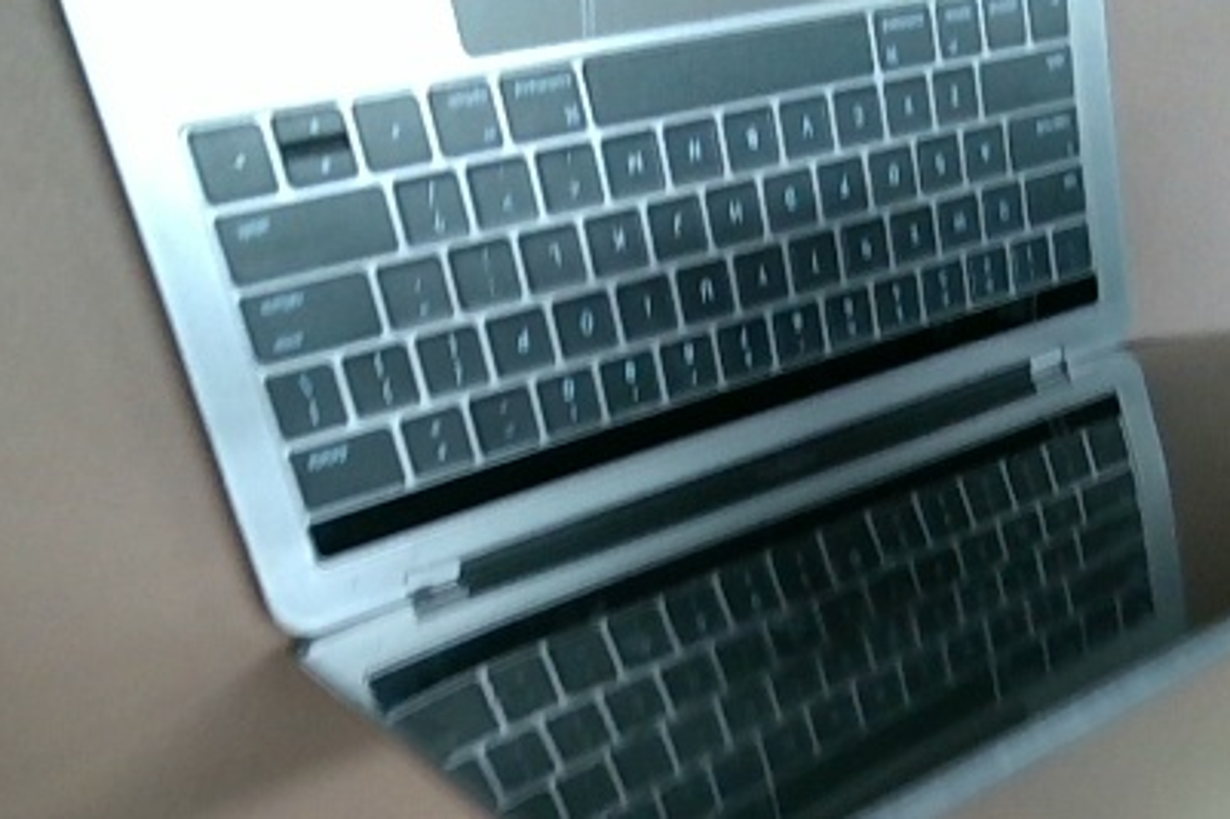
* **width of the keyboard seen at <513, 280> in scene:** 10.2 cm
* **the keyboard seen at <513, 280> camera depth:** 30.7 cm
